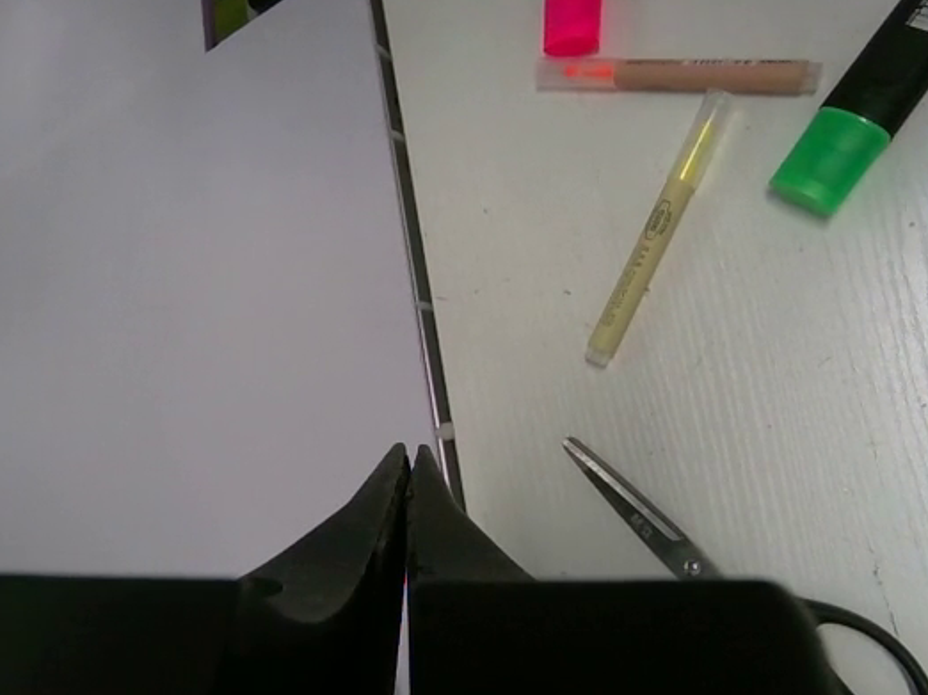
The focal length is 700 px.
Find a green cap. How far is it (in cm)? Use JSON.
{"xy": [840, 144], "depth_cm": 24.7}
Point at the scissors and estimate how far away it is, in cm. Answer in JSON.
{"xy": [662, 535], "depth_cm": 27.5}
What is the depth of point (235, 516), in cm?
39.3
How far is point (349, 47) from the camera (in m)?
0.390
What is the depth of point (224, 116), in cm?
43.7
